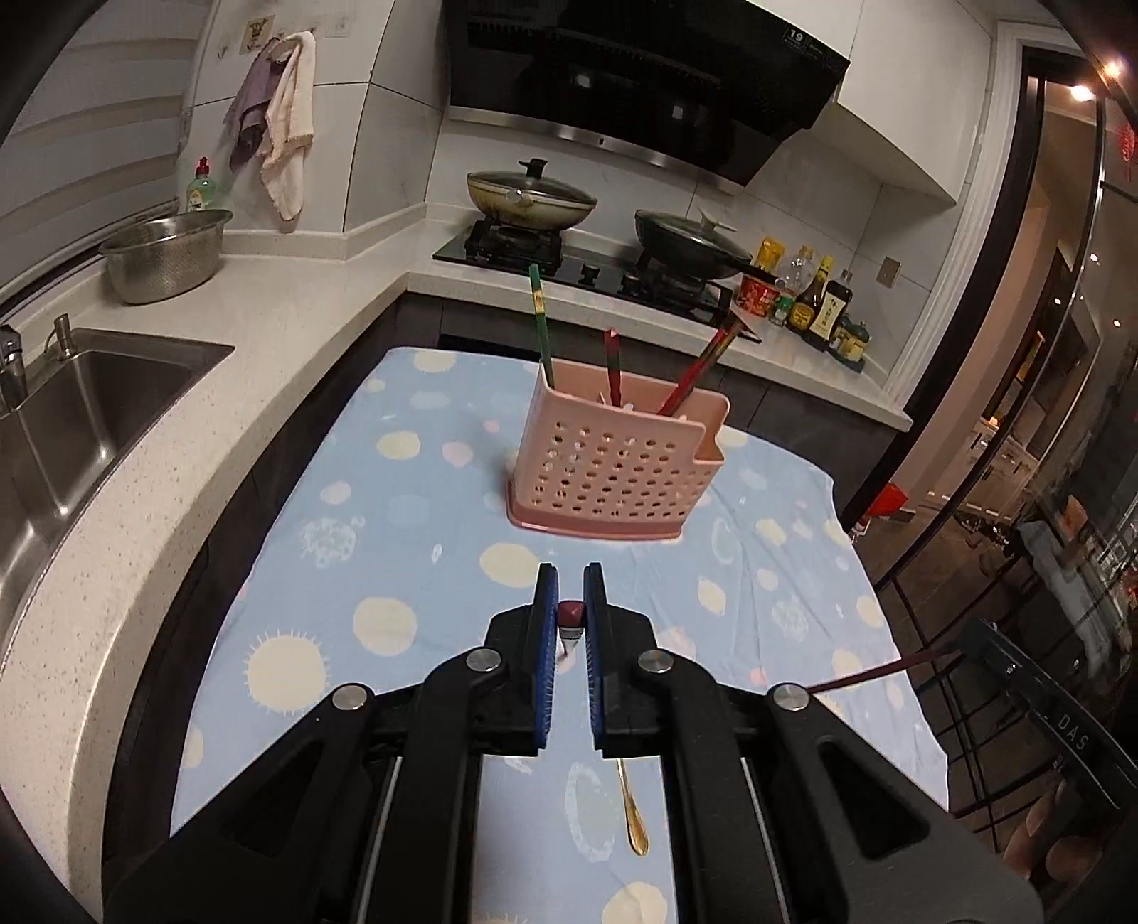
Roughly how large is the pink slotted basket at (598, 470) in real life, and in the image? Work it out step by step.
Actual size ≈ 15.8 cm
Opposite edges: (602, 538), (636, 375)
Size in the image = √((636 - 602)² + (538 - 375)²) = 167 px
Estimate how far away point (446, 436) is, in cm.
46.4
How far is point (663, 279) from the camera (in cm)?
103.0
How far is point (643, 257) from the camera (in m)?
1.11
